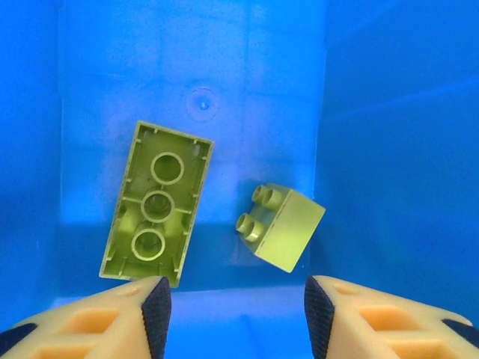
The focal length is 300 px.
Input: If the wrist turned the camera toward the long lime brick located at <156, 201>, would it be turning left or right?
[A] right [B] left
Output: [B] left
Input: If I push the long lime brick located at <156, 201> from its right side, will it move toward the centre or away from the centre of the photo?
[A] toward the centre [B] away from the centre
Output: [B] away from the centre
